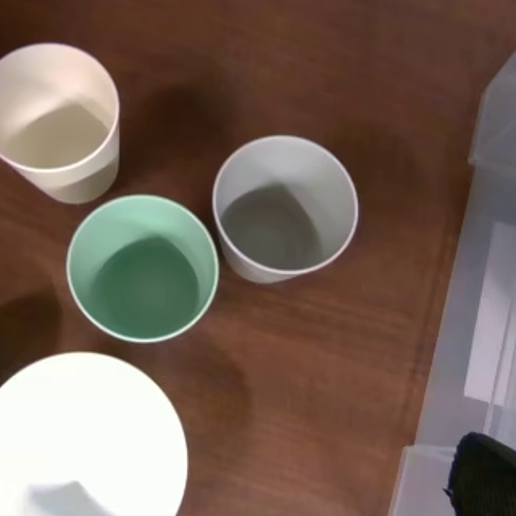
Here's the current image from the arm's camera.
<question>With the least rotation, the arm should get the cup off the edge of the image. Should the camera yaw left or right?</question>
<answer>Right.</answer>
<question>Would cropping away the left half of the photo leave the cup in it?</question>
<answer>No.</answer>
